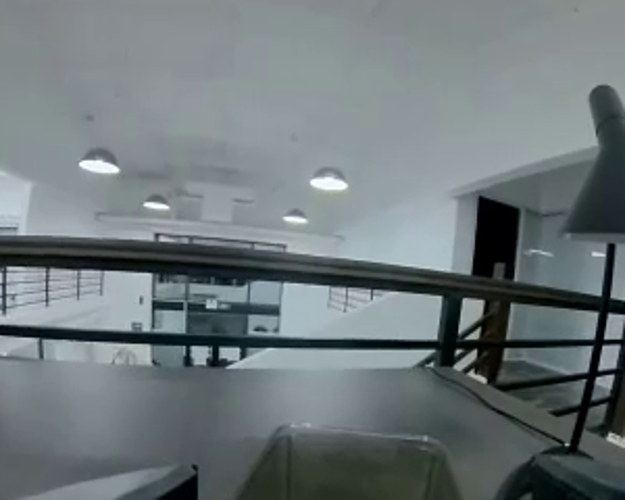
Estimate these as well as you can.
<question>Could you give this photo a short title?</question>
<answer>White Room Beyond a Railing</answer>
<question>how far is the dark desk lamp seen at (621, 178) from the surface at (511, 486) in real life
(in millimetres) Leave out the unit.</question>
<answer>332</answer>
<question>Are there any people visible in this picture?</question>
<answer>No, none are visible.</answer>
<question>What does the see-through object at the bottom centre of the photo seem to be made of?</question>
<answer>It seems to be made of clear plastic.</answer>
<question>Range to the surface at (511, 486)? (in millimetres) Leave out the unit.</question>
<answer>234</answer>
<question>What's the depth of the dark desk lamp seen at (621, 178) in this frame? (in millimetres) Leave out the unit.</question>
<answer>191</answer>
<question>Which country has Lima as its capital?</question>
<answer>Lima is the capital of Peru.</answer>
